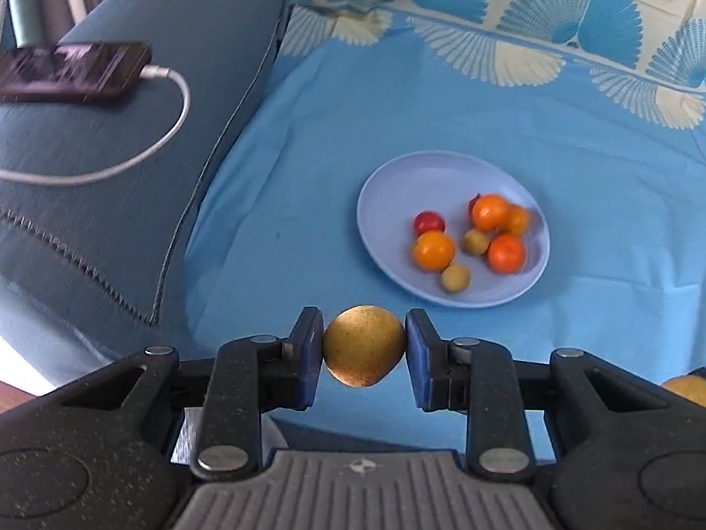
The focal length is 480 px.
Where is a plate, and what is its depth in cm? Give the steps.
Position in the image: (380, 185)
Edge pixels: (356, 207), (549, 253)
Apparent size = sqrt((549 - 356)^2 + (253 - 207)^2) = 198 px
True size ≈ 19.6 cm
Depth = focal length * true size / apparent size = 480 * 19.6 / 198 = 47.5 cm
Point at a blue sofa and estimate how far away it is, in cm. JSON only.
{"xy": [123, 134], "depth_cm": 31.8}
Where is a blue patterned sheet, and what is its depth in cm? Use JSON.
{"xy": [636, 237], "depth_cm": 49.7}
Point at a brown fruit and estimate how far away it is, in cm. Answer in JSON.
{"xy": [364, 352], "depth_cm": 12.9}
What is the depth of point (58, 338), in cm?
26.3
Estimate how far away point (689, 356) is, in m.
0.390
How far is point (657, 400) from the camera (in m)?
0.070
